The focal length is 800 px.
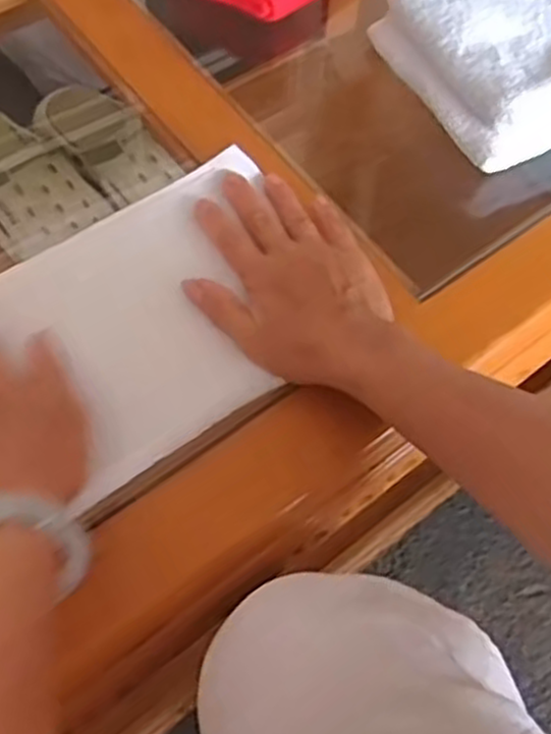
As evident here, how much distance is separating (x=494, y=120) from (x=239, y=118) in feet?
0.629

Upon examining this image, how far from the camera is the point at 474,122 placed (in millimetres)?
577

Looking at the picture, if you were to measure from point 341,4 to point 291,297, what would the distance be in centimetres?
73.1

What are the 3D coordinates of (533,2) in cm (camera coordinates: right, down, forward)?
(20.4, -28.8, 59.6)

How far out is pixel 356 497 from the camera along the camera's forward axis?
53.1 cm

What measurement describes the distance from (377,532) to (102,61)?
19.32 inches

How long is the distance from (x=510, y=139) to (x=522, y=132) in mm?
10

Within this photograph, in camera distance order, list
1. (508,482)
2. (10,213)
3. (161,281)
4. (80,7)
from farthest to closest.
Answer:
(10,213) > (80,7) > (161,281) > (508,482)

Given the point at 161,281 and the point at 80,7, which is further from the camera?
the point at 80,7

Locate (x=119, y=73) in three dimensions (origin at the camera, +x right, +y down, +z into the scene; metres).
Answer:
(-0.126, -0.238, 0.634)

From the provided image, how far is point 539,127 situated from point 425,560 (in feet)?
1.498

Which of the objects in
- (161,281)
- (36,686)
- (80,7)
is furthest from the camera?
(80,7)

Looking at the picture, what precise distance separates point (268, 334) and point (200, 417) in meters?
0.065

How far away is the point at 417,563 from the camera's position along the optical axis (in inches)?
32.74

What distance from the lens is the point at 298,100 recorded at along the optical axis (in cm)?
116.1

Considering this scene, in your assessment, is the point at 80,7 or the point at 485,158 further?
the point at 80,7

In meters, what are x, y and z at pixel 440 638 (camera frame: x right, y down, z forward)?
(0.091, 0.147, 0.458)

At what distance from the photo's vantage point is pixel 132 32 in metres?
0.652

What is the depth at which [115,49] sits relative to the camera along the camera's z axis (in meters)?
0.646

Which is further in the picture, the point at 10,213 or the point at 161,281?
the point at 10,213

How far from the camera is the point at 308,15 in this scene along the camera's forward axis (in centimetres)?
107.6

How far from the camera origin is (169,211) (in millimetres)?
552

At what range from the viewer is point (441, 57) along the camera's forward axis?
0.580 m
